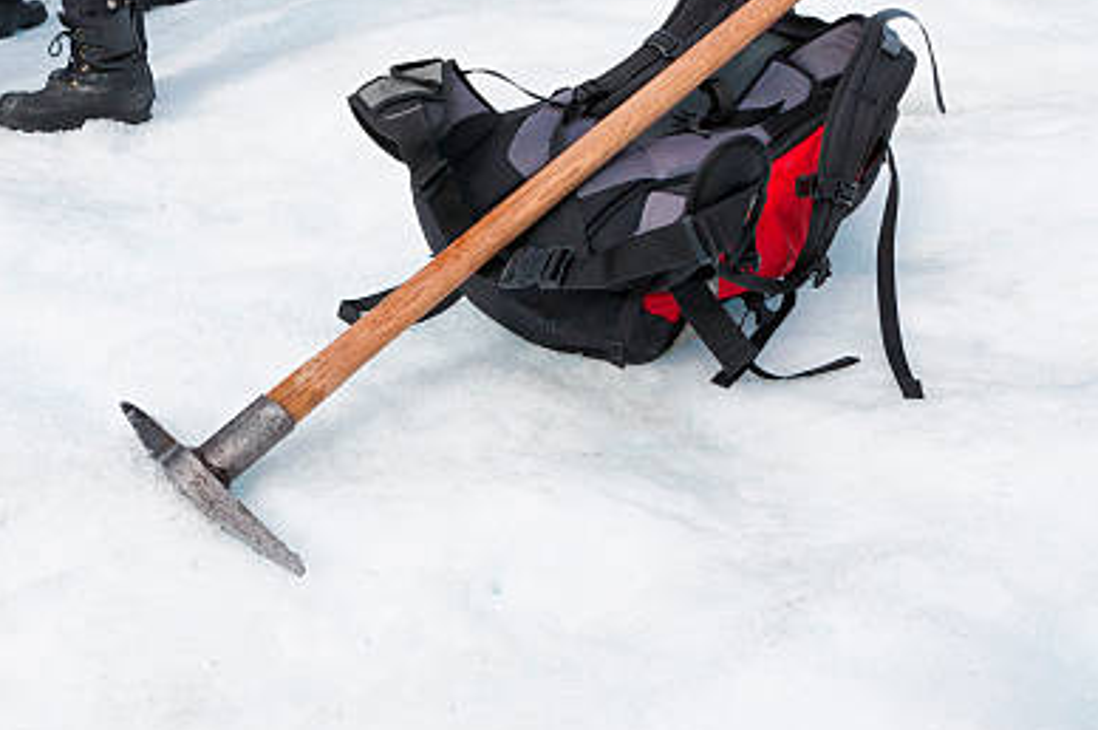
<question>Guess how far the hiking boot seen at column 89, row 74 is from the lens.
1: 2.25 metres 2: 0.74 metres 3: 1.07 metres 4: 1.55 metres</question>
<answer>1</answer>
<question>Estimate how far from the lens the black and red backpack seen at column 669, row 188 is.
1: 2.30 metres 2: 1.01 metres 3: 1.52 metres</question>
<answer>3</answer>
